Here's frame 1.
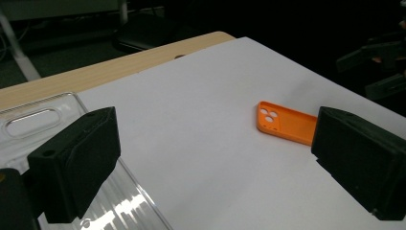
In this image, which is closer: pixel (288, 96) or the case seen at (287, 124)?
The case seen at (287, 124)

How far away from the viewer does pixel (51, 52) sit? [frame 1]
145cm

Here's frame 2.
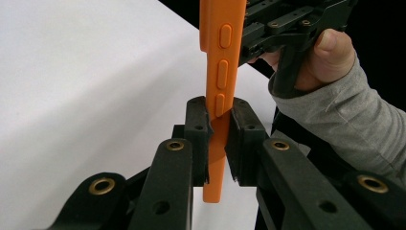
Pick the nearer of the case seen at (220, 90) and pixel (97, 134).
The case seen at (220, 90)

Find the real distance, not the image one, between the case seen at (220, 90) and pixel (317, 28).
12cm

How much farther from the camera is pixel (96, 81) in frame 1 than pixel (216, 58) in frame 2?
32cm

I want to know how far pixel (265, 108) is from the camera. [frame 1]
41cm

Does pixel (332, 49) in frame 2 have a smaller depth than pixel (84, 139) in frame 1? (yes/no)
No

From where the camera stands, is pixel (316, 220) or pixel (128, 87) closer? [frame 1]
Pixel (316, 220)

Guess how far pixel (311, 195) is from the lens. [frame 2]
5cm

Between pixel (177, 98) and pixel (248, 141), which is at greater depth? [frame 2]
Pixel (177, 98)

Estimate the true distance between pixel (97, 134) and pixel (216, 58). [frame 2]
18cm

